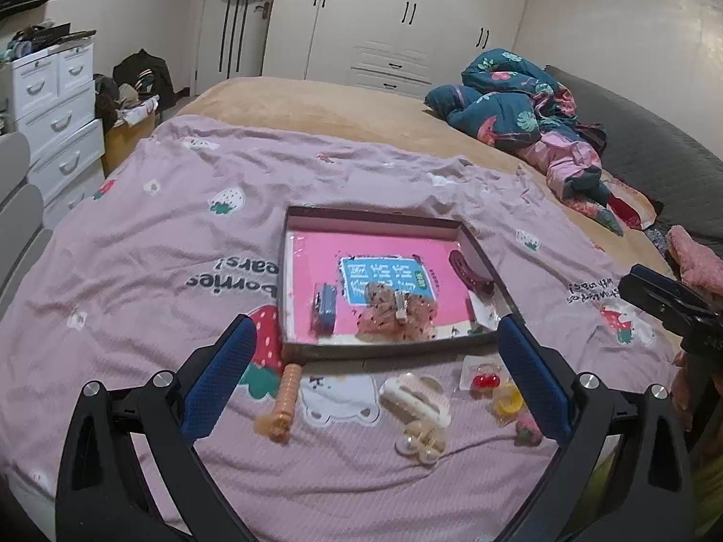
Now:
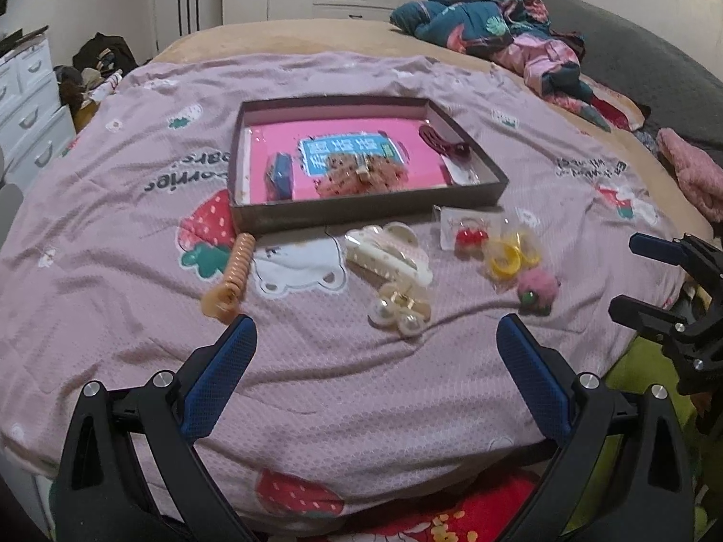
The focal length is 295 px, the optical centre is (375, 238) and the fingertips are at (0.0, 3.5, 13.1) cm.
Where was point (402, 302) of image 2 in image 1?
[426, 442]
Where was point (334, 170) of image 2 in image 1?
[375, 309]
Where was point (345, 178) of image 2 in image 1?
[385, 319]
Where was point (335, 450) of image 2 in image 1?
out of view
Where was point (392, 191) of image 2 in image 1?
[425, 337]
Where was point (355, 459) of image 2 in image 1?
out of view
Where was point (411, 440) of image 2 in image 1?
[419, 537]
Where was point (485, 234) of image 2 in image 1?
[497, 378]
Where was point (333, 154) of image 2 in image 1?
[373, 284]
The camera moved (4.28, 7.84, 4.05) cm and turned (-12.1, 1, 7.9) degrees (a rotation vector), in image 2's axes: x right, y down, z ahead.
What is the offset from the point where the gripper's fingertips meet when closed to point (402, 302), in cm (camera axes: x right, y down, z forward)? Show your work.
Match in image 1: (426, 442)
Lens distortion: too large to triangulate
Depth by eye ≈ 20.8 cm
Right of the camera ≈ 2.0 cm
Down from the camera ≈ 4.7 cm
Offset = (right, down, depth) - fingertips = (2.0, 4.7, 20.8) - (0.0, 3.5, 13.1) = (2.0, 1.2, 7.7) cm
Is that point where the fingertips would close? no
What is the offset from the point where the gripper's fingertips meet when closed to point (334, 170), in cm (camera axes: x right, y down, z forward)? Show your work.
Match in image 1: (375, 309)
Lens distortion: small
Without the rotation = (375, 309) rotated by (12.1, -1, -7.9) degrees = (375, 245)
Parallax in y = 245 - 170 = 75 px
Pixels from centre = 245 - 238 = 7 px
Depth = (focal length * move down - pixels from centre * move ahead) / parallax = (295 * 7.84 - 7 * 4.05) / 75 = (2312.8 - 28.35) / 75 = 2284.45 / 75 = 30.5 cm
Right of the camera = (x - centre x) * depth / focal length = (334 - 375) * 30.5 / 295 = -4.2 cm
Down from the camera = (y - centre y) * depth / focal length = (170 - 238) * 30.5 / 295 = -7.0 cm
Offset = (right, down, depth) - fingertips = (-4.2, -7.0, 30.5) - (0.0, 3.5, 13.1) = (-4.2, -10.5, 17.4) cm
Is that point where the fingertips would close? no
